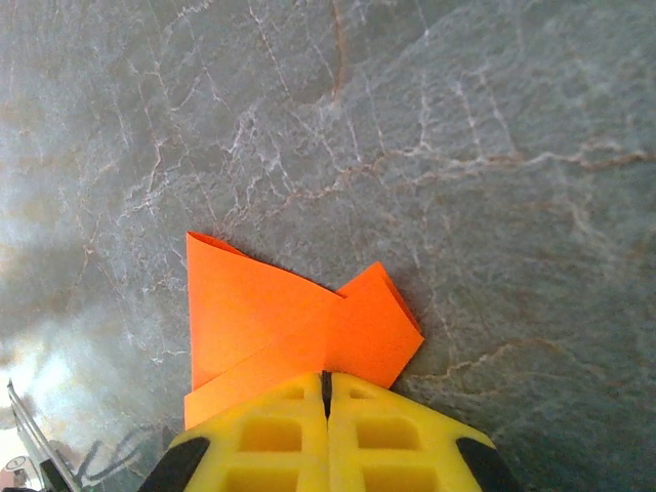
In the actual world, the surface at (442, 122) is how far from the surface at (22, 441)? Reply in plain English. -> My estimate is 72.3cm.
Say how far the surface at (205, 284) is from the surface at (50, 54). Reply in plain English. -> Approximately 14.2cm.
Is the surface at (50, 54) out past 13cm from the camera? Yes or no? -> yes
Using depth, how far is the surface at (111, 132) from the surface at (456, 130)? Reply in plain English. -> Straight line: 13.8cm.
